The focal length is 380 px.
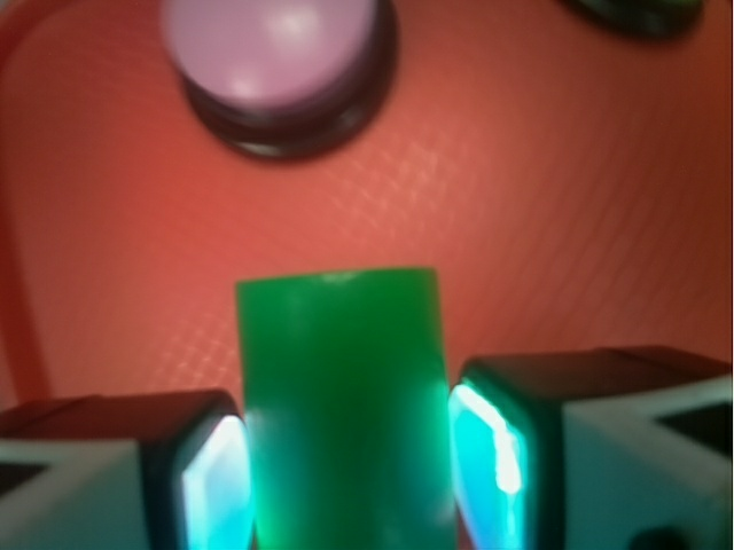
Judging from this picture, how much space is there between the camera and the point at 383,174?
0.137 metres

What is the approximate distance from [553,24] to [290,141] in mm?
107

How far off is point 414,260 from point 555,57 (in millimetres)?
91

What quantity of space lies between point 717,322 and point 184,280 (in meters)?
0.200

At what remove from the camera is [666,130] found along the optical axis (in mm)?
127

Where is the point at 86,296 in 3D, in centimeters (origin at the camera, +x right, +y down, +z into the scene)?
(-10.6, 0.6, 14.8)

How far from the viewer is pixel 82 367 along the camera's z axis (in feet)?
0.485

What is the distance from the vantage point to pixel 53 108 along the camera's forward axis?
0.495 ft

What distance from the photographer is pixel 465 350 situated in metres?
0.133

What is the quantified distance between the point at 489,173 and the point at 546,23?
6.2cm

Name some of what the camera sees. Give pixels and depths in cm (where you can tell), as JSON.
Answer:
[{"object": "pink button", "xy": [276, 63], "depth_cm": 10.9}, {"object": "green cylinder", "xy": [341, 389]}]

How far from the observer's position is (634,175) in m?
0.128

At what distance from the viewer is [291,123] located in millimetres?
121

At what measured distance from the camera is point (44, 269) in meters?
0.150

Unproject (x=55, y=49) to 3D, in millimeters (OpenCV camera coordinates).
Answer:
(-130, -102, 151)
